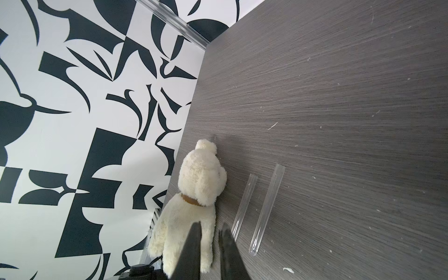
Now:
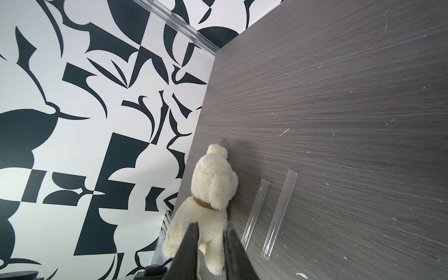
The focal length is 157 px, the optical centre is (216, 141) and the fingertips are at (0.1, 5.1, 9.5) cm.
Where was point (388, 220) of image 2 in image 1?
[372, 212]
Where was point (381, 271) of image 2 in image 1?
[365, 263]
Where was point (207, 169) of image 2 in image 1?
[194, 165]
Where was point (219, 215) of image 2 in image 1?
[207, 211]
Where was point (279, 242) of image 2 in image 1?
[267, 237]
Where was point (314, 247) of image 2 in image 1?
[301, 241]
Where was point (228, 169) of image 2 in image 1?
[216, 164]
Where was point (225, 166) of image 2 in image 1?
[213, 161]
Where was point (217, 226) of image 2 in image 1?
[205, 223]
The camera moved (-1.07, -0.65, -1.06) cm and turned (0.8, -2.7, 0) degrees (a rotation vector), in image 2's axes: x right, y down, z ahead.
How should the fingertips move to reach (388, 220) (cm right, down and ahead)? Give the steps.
In image 1: (372, 212)
Lens distortion: small
With the camera's turn undone = (372, 212) rotated by (-0.8, 2.7, 0) degrees = (389, 218)
Disparity in y = 218 - 220 = -2 px, too small to triangulate
Estimated depth ~ 17.1 cm
Right of the camera ~ 18.9 cm
Down from the camera ~ 8.1 cm
From the fingertips = (right, down, depth) - fingertips = (18.9, 8.1, 17.1) - (0.1, 5.1, 9.5) = (18.8, 3.0, 7.6) cm
Would the fingertips close on that exact spot? no
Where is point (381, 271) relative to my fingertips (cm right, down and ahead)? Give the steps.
In image 1: (365, 263)
Lens distortion: small
With the camera's turn undone = (365, 263) rotated by (-0.8, 2.7, 0) degrees = (382, 273)
Disparity in y = 273 - 271 = 2 px, too small to triangulate
Estimated depth ~ 16.6 cm
Right of the camera ~ 17.6 cm
Down from the camera ~ 12.8 cm
From the fingertips = (right, down, depth) - fingertips = (17.6, 12.8, 16.6) - (0.1, 5.1, 9.5) = (17.5, 7.7, 7.1) cm
Would the fingertips close on that exact spot? no
